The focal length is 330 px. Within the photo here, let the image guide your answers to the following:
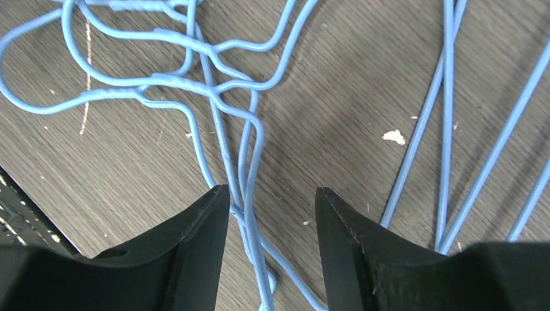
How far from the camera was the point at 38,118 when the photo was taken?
201 millimetres

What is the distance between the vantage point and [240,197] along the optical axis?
0.581 ft

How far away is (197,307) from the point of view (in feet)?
0.295

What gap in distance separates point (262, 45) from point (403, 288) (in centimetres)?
13.6

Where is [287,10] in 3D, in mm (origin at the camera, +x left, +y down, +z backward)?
(-6, -69, -155)

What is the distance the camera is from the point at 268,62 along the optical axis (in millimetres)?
164

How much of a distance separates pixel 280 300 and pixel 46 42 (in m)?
0.202

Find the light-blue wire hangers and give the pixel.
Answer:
(210,90)

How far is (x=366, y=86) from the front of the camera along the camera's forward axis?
6.12 inches

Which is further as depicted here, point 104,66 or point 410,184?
point 104,66

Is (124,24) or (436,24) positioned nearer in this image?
(436,24)

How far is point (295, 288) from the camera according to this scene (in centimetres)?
18.1

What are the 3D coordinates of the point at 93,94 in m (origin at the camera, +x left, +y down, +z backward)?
(0.103, -0.035, -0.185)

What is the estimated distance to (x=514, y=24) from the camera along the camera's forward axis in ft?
0.451

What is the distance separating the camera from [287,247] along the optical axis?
0.586 ft

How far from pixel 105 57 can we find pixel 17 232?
0.138 m

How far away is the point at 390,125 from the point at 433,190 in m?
0.037

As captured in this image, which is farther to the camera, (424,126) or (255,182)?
(255,182)
